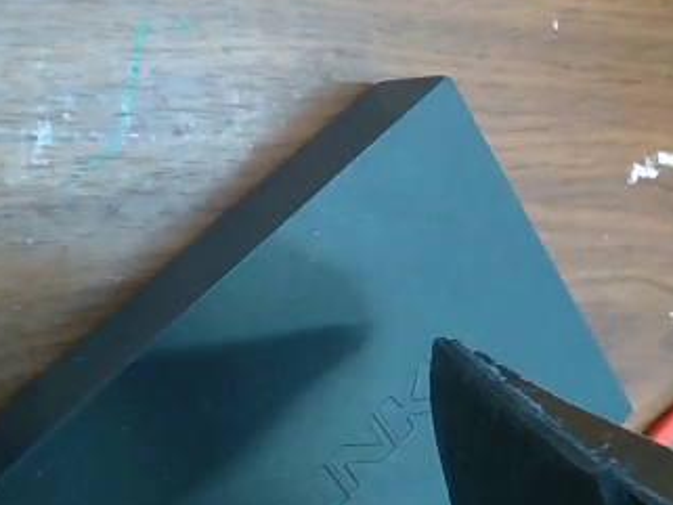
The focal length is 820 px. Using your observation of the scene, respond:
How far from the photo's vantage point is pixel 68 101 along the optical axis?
15.2 centimetres

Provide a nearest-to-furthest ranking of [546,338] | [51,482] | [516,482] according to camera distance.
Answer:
[516,482], [51,482], [546,338]

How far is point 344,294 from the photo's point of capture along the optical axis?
159 millimetres

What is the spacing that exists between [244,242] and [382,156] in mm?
32

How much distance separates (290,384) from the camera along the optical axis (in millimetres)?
156

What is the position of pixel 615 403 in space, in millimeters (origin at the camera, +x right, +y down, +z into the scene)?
(65, 36, 204)

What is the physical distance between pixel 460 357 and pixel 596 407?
0.079 metres

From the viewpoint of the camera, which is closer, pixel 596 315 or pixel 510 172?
pixel 510 172

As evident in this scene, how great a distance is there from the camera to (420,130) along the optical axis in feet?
0.539

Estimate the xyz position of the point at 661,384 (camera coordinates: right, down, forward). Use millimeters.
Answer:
(95, 38, 254)

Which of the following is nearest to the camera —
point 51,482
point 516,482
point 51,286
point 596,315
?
point 516,482

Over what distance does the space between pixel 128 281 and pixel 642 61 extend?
0.511 feet

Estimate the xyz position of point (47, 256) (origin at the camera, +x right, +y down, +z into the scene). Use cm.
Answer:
(-5.6, 0.1, 15.4)

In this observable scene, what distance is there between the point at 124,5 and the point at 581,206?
13.4 centimetres

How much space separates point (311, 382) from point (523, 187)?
89mm

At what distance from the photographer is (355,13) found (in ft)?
0.603

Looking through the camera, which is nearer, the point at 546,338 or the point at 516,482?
the point at 516,482

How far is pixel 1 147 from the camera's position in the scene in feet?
0.481

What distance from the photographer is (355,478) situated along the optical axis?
16.6 cm

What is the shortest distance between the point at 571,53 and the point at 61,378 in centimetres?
15.2

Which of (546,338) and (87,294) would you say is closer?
(87,294)

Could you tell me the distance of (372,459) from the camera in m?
0.168

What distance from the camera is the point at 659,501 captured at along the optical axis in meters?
0.081
